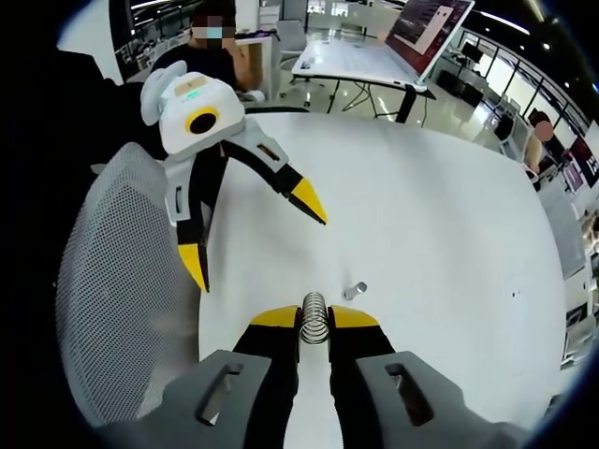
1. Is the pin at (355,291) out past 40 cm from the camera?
nope
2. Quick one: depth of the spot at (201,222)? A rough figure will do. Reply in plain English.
The depth is 17 cm.
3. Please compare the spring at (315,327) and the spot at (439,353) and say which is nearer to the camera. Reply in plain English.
I'd say the spring at (315,327).
